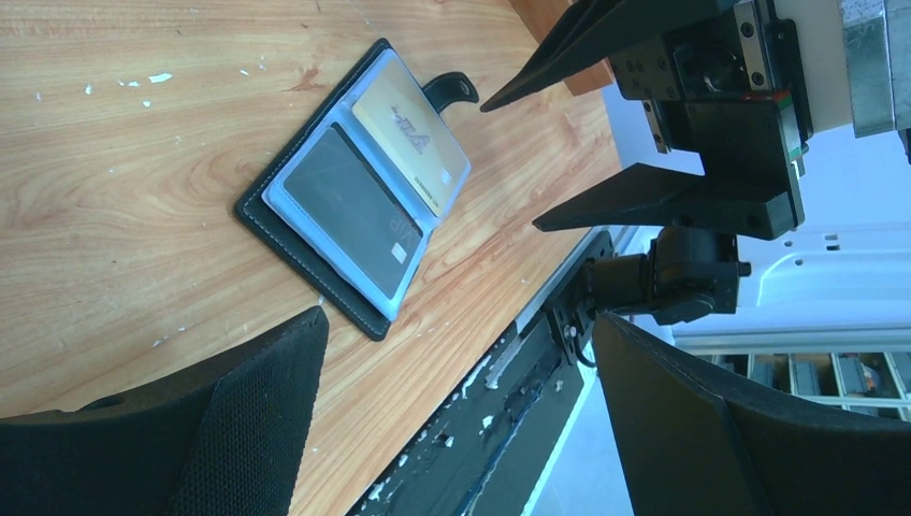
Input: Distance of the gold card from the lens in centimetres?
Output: 27.4cm, roughly.
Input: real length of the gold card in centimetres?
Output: It's 8.3cm long.
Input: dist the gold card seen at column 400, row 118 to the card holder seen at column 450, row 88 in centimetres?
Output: Close to 5.5cm.
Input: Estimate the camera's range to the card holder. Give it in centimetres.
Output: That's 30.9cm.
